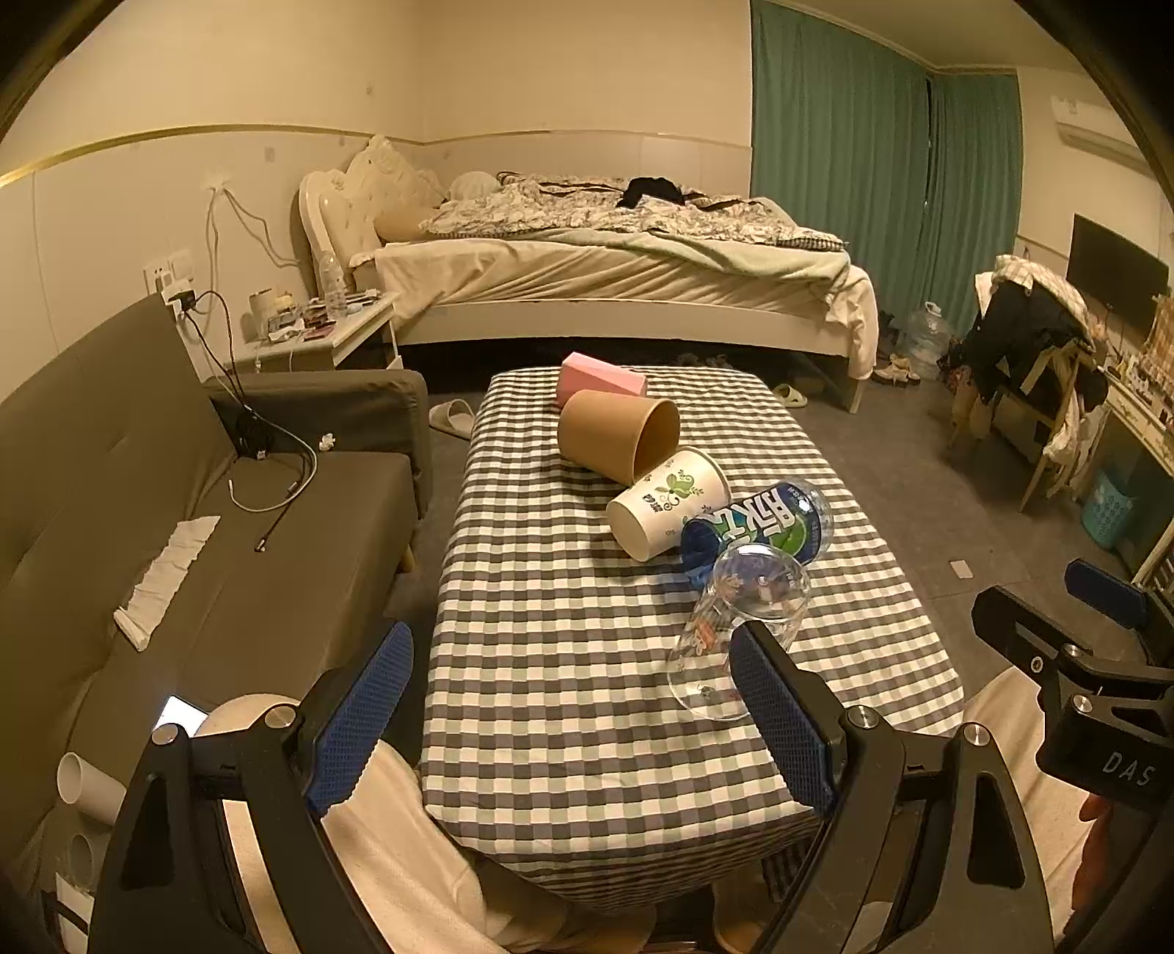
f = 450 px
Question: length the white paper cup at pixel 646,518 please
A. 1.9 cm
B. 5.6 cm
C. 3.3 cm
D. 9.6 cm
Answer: D

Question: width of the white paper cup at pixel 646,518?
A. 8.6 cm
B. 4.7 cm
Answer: B

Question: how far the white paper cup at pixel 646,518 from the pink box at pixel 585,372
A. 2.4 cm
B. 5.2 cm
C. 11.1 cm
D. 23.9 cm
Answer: D

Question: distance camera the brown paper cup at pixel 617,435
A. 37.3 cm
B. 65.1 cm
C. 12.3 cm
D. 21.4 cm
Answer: A

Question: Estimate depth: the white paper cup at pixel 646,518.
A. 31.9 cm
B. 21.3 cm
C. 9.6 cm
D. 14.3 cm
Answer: A

